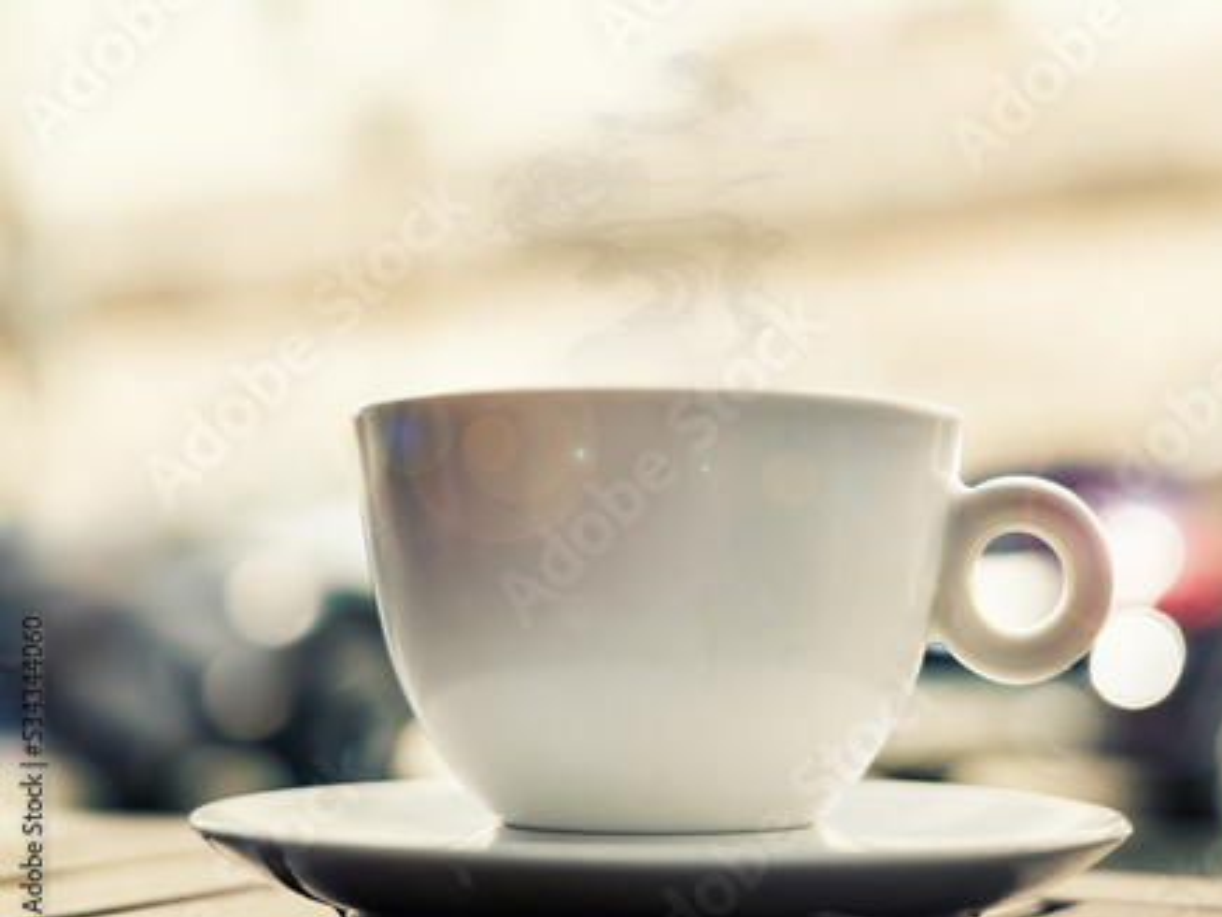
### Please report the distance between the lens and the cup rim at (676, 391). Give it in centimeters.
33.6 centimeters

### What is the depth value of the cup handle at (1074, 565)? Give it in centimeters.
37.5 centimeters

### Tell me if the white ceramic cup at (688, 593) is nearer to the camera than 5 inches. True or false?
false

